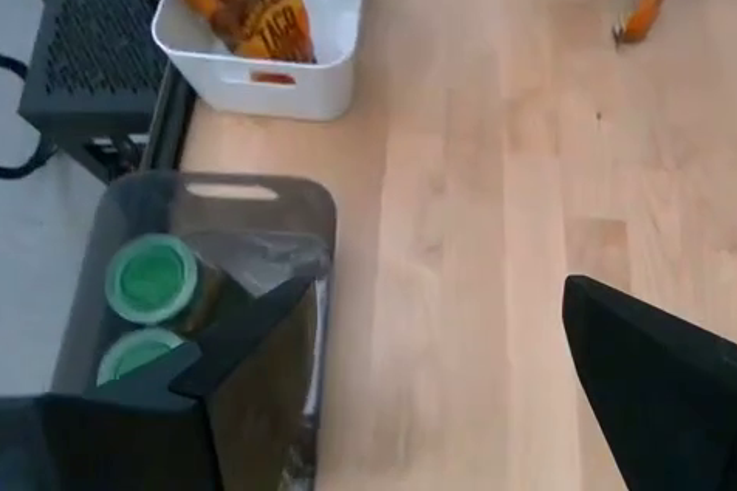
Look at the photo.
Suppose the image is mirrored across its horizontal midline. Is the green lid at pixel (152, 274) then left or right of centre? -> left
If the robot shifts sideways to the camera's right, does it go away from or toward the green lid? -> away from
